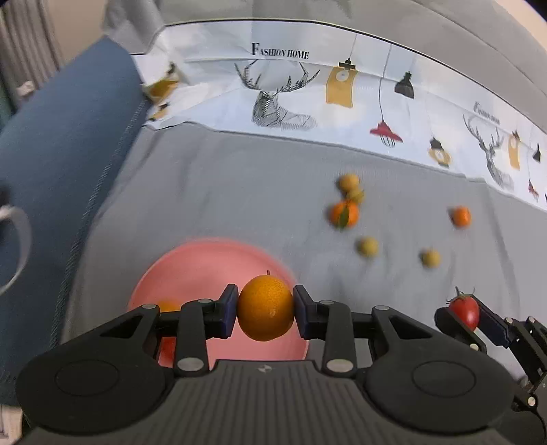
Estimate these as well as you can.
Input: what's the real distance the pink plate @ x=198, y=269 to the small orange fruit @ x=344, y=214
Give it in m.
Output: 0.203 m
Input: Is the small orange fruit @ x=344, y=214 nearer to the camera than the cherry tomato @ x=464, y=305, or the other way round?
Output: the cherry tomato
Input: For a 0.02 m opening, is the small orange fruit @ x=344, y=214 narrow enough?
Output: no
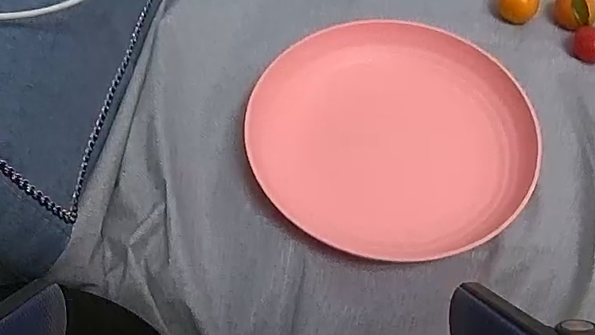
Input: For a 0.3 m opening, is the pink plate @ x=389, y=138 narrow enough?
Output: yes
